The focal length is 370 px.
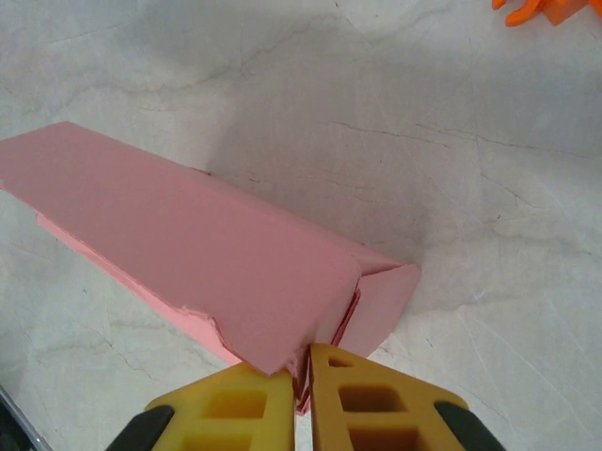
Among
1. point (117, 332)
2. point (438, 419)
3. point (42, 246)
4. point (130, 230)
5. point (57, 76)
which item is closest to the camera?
point (438, 419)

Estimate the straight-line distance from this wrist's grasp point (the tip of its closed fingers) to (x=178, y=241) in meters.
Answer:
0.049

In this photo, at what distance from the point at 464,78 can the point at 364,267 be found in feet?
0.399

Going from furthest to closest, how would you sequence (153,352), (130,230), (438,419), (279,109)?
1. (153,352)
2. (279,109)
3. (130,230)
4. (438,419)

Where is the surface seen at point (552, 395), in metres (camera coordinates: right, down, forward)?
(0.114, 0.075, 0.162)

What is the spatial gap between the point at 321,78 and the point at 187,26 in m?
0.115

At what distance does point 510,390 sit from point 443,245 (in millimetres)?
73

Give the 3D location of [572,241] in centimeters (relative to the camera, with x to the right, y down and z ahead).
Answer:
(11.8, 0.7, 15.7)

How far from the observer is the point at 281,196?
224 mm

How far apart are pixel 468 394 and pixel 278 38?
22.1 cm

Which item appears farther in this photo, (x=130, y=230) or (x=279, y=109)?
(x=279, y=109)

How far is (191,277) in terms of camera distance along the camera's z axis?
0.096m

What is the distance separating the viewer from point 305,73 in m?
0.214

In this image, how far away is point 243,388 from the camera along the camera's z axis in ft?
0.232

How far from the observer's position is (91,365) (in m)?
0.324

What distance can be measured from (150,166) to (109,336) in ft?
0.748

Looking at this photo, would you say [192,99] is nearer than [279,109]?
No

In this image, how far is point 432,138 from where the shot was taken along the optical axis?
18.2 cm

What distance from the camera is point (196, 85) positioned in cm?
25.3

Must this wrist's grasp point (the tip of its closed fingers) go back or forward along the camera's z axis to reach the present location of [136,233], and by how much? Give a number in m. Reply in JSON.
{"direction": "forward", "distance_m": 0.018}

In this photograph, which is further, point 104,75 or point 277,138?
point 104,75

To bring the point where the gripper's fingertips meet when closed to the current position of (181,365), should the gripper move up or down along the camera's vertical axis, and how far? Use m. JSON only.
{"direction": "down", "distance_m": 0.067}

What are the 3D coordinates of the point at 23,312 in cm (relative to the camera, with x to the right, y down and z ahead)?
(-28.3, 8.9, 37.8)

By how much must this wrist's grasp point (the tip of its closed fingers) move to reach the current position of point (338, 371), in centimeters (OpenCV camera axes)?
(0.7, -0.6, -1.8)

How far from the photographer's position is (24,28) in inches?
13.89

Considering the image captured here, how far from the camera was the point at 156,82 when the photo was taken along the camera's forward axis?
272 millimetres

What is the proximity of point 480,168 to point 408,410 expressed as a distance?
14.3 centimetres
